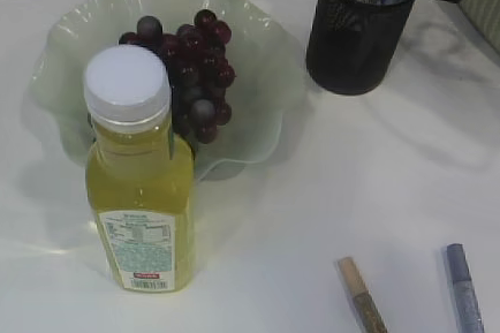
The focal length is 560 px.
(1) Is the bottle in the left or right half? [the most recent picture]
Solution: Left.
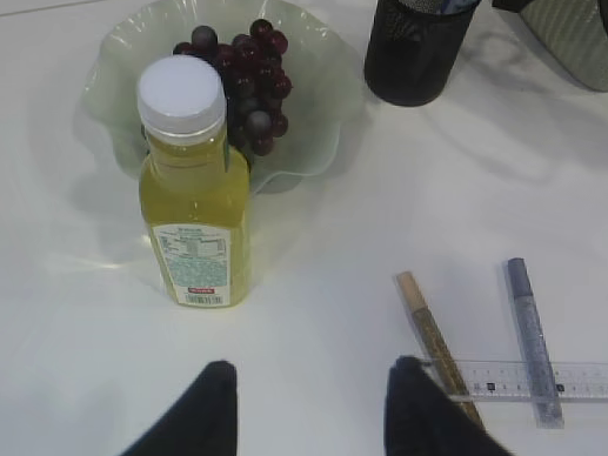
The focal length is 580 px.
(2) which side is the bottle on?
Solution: Left.
